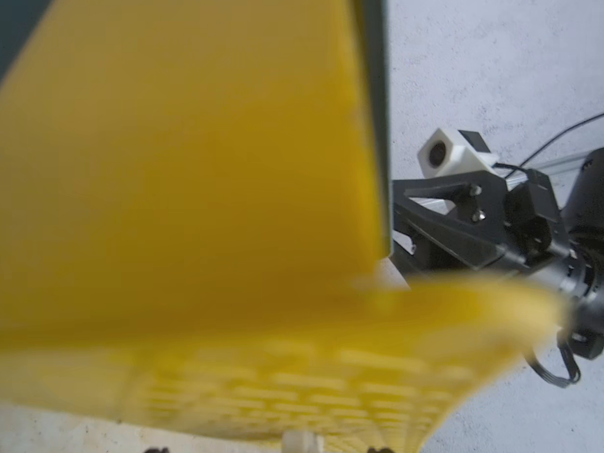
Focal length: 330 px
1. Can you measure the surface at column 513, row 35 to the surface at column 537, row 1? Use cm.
4.8 cm
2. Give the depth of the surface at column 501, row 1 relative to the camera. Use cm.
64.1 cm
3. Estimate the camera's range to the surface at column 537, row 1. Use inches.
25.5 in
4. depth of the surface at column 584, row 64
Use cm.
73.0 cm
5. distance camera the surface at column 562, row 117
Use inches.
31.6 in
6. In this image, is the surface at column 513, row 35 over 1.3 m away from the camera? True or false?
False
